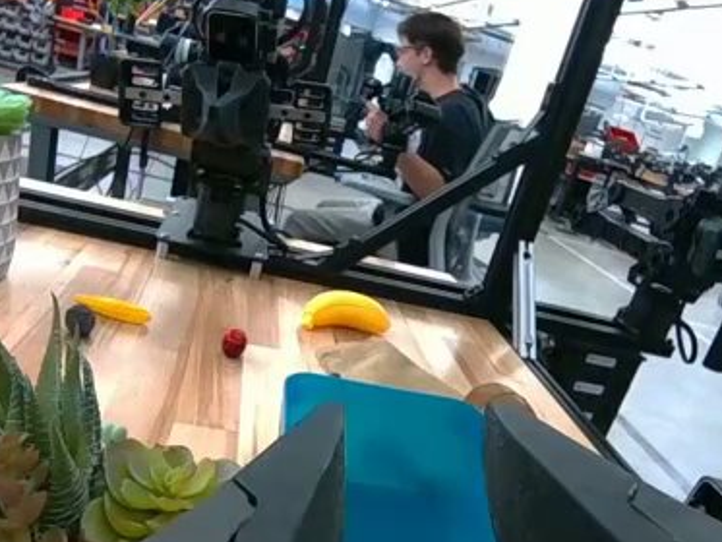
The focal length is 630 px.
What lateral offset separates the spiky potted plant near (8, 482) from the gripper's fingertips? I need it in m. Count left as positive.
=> +0.13
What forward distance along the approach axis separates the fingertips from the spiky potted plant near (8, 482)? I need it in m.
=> 0.07
